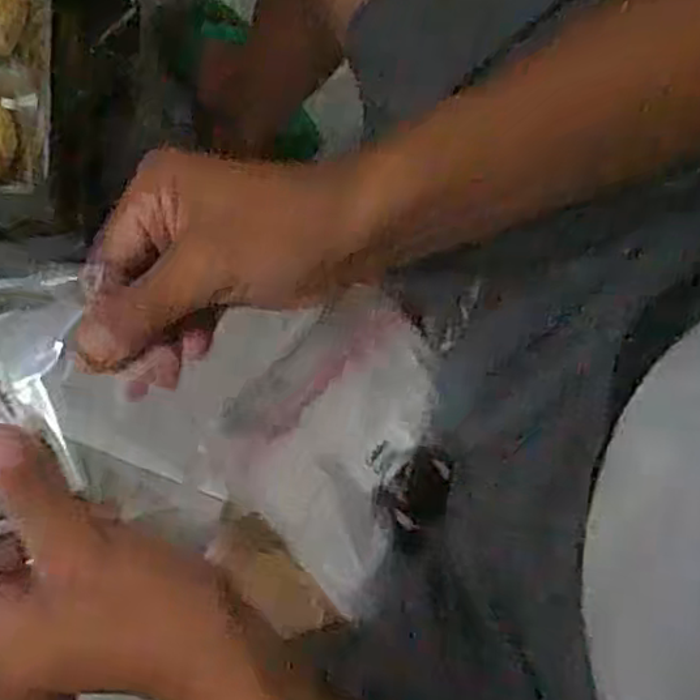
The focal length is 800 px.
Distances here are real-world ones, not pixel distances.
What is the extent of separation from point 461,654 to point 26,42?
54.5 centimetres

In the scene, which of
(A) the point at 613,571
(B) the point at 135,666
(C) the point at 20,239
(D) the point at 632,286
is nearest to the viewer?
(B) the point at 135,666

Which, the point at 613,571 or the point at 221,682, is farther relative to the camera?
the point at 613,571

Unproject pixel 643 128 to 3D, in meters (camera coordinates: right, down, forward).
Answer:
(0.122, -0.098, 0.397)

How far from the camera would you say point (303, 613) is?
49.1cm

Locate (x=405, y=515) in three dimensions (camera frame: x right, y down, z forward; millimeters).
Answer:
(27, 100, 501)

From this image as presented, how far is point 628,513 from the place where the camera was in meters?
0.34

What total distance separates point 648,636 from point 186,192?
0.23 metres

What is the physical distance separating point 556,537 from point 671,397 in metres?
0.12

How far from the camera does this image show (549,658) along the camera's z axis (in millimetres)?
412

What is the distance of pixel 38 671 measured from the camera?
29.7cm

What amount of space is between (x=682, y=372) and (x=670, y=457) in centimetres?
4.1

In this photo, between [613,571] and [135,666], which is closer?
[135,666]

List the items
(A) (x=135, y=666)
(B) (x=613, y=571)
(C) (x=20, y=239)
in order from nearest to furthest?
(A) (x=135, y=666)
(B) (x=613, y=571)
(C) (x=20, y=239)

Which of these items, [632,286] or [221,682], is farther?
[632,286]

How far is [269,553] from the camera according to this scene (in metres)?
0.50

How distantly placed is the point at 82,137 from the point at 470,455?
1.331ft

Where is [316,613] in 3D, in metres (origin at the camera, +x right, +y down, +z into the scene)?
(-0.025, 0.161, 0.491)

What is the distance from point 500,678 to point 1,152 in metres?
0.49

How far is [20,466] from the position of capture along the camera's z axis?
0.992 feet

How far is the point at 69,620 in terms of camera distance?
0.29 m

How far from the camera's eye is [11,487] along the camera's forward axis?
0.30 m

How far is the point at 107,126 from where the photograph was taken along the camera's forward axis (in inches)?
25.88
